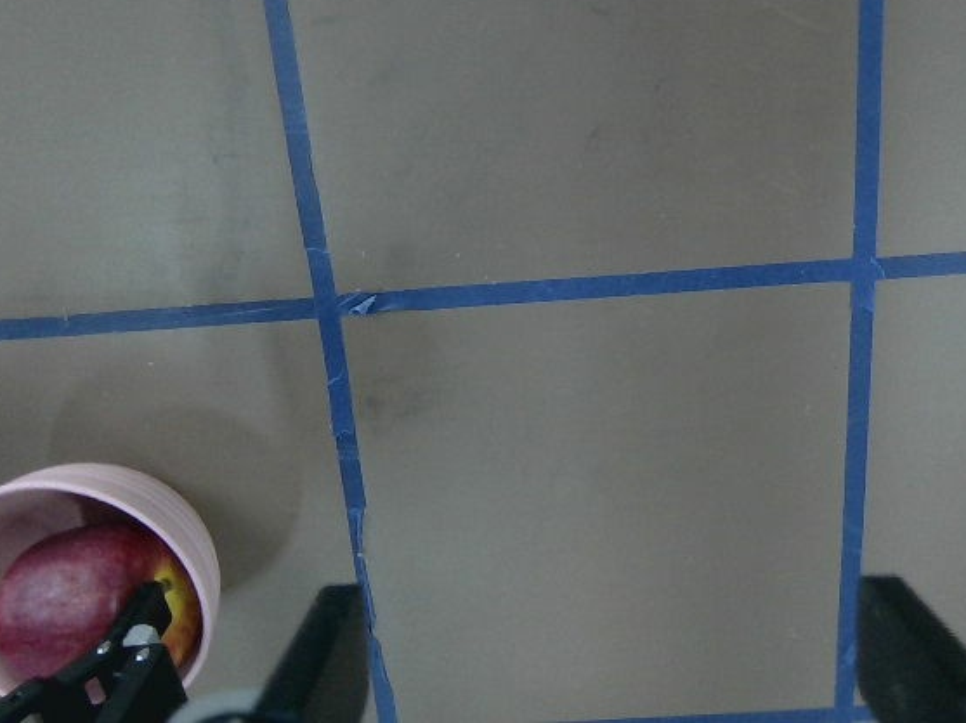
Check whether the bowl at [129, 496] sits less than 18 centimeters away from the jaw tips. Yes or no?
no

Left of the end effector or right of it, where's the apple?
left

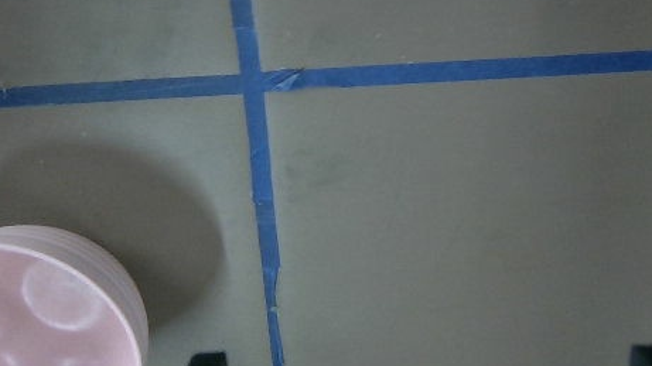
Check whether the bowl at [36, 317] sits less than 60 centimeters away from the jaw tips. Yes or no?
yes

